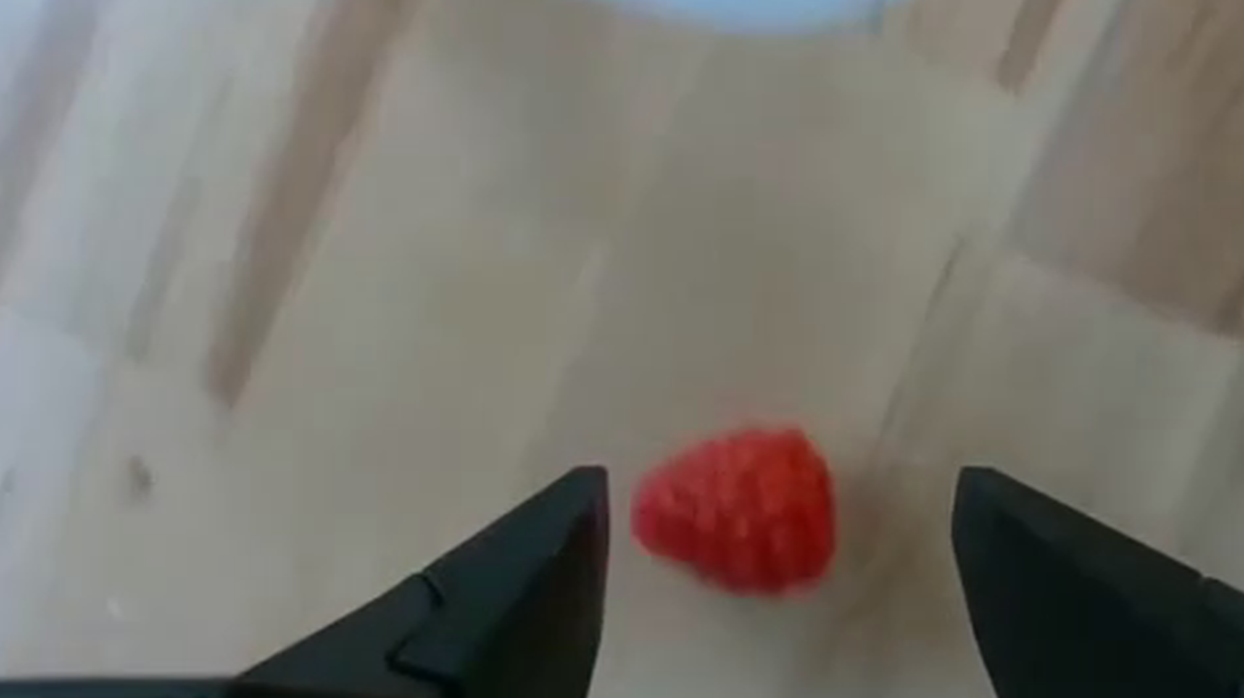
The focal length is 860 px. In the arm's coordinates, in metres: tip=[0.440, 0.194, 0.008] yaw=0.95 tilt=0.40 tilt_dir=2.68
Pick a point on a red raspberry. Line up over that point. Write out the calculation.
Red raspberry: at (734, 517)
Going straight down, the gripper lands at: (798, 503)
Gap right in the picture ≈ -0.010 m
Gap up in the picture ≈ -0.002 m
Picture right, in the arm's axes = (cos(yaw), sin(yaw)) = (cos(0.95), sin(0.95)) = (0.582, 0.813)
Picture up, in the arm's axes = (-sin(yaw), cos(yaw)) = (-0.813, 0.582)
Move = gap right * picture right + gap up * picture up = -0.010 * (0.582, 0.813) + (-0.002) * (-0.813, 0.582) = (-0.004, -0.009) m
Goal = tip + move = (0.440, 0.194) + (-0.004, -0.009) = (0.436, 0.185) m
Length of the move = sqrt((-0.004)^2 + (-0.009)^2) = 0.010 m
Lined up before the move (within 0.02 m)? 0.010 < 0.02, so yes
